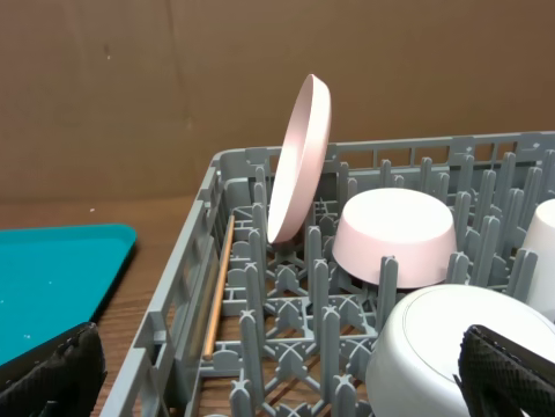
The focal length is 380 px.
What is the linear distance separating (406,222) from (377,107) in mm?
317

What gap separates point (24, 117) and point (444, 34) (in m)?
0.653

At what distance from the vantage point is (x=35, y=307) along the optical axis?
0.395 meters

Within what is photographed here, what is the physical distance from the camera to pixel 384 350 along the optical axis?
21.3 cm

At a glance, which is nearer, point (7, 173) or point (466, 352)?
point (466, 352)

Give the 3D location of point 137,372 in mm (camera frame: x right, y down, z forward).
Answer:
(-72, 84, 192)

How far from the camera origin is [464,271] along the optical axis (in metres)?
0.285

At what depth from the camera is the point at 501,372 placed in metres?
0.077

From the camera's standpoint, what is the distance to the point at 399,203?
1.126 ft

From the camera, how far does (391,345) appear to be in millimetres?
207

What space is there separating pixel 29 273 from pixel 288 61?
444 mm

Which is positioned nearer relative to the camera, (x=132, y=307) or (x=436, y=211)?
(x=436, y=211)

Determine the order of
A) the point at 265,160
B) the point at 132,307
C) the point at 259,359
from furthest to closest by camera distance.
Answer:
the point at 265,160, the point at 132,307, the point at 259,359

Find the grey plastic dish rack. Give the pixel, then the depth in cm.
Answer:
(200, 236), 34.1 cm

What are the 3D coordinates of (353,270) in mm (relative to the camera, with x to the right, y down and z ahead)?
(67, 54, 330)

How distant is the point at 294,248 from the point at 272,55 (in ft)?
0.997

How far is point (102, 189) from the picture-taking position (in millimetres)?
642

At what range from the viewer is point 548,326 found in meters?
0.206

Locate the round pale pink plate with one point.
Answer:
(298, 162)
